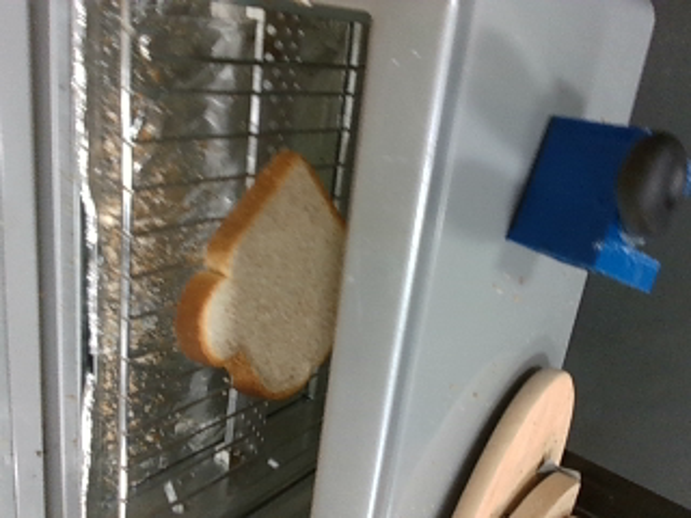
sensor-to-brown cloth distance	no brown cloth in this image
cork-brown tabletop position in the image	not in frame
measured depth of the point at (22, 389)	31.1 cm
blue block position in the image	(573, 191)
